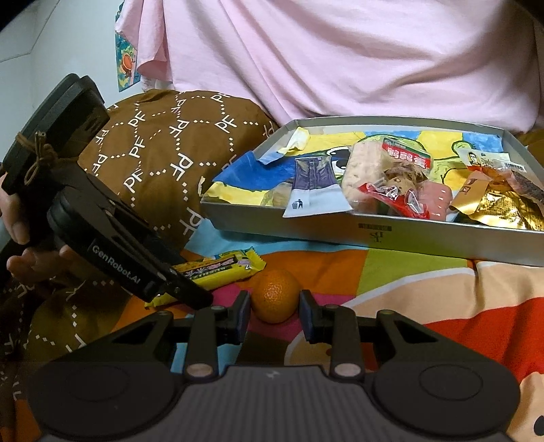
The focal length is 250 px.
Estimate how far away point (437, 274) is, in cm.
14.5
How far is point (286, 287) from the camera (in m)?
0.144
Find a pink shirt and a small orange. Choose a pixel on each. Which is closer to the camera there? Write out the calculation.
Pink shirt: pixel (397, 57), depth: about 28.7 cm
Small orange: pixel (274, 295), depth: about 14.1 cm
Compare the depths: 14.1 < 28.7
Answer: small orange
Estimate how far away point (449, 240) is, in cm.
14.1
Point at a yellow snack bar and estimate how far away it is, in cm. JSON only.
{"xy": [227, 267], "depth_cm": 20.2}
